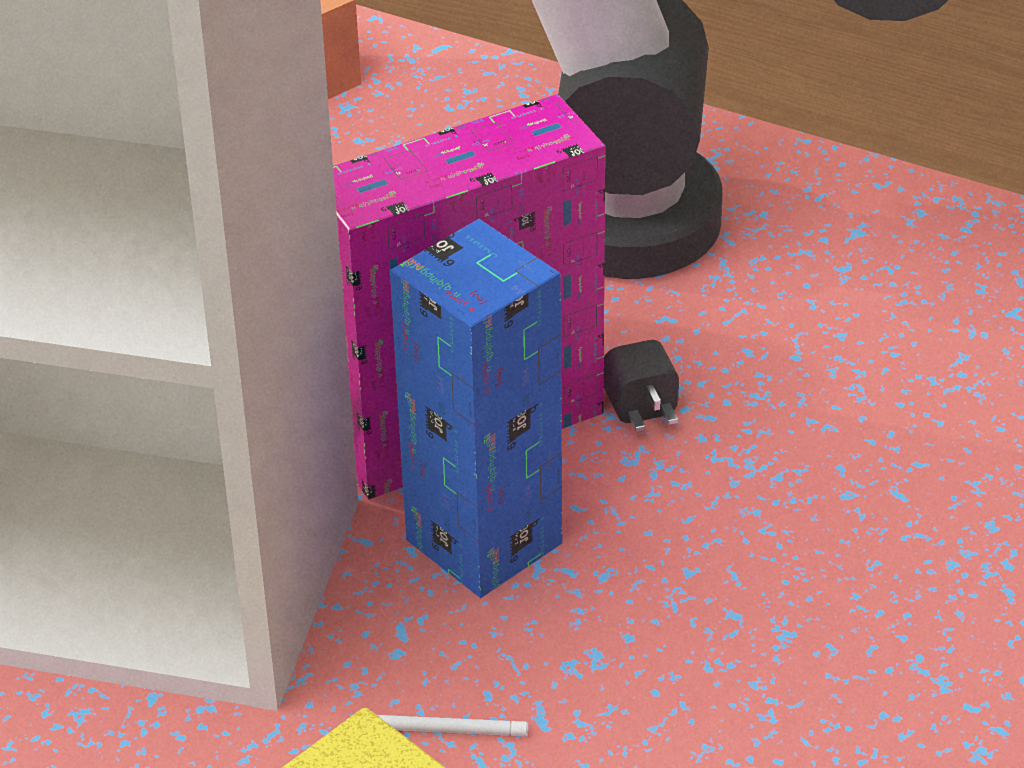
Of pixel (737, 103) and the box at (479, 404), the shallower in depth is the box at (479, 404).
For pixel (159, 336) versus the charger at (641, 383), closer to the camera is pixel (159, 336).
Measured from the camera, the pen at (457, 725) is 1.55 m away.
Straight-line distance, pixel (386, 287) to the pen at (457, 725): 0.26 m.
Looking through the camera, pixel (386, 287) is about 1.60 m away.
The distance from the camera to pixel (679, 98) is 1.76 m.
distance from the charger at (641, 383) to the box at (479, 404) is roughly 0.22 m
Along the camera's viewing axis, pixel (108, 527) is 1.67 m out.
